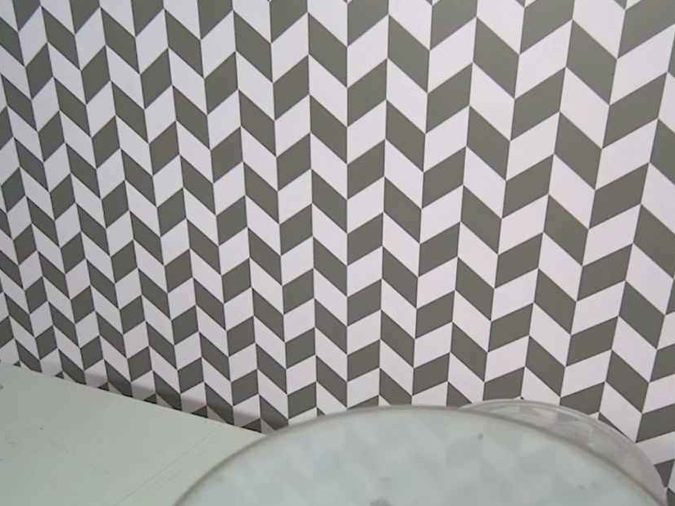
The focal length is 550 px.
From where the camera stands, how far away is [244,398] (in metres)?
0.432

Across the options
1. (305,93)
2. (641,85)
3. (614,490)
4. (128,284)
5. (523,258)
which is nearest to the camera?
(614,490)

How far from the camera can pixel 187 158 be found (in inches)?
15.84

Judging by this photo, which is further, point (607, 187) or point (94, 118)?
point (94, 118)

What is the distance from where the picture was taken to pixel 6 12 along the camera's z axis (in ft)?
1.420

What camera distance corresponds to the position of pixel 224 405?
1.447 feet

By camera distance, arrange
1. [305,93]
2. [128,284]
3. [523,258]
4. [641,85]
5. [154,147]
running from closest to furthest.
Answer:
1. [641,85]
2. [523,258]
3. [305,93]
4. [154,147]
5. [128,284]

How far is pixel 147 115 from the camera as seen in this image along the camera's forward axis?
0.407m

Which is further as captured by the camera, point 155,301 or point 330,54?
point 155,301

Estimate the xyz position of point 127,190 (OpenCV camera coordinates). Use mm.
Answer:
(-147, -37, 428)

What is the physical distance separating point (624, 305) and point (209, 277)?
0.283 m

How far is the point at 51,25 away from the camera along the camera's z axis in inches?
16.59

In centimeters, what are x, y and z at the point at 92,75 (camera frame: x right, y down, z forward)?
(-16.0, -10.6, 41.7)

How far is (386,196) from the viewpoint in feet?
1.151

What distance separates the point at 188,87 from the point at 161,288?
138 mm

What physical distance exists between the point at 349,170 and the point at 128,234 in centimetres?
18.5

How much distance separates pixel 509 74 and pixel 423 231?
3.73 inches

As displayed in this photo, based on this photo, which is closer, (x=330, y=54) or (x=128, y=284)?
(x=330, y=54)

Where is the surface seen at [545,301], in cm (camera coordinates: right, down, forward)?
(12.8, 2.8, 32.1)

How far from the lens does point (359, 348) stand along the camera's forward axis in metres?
0.381

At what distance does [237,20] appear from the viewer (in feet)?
1.204

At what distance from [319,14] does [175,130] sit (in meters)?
0.124

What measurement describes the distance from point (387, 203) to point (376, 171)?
0.063 ft
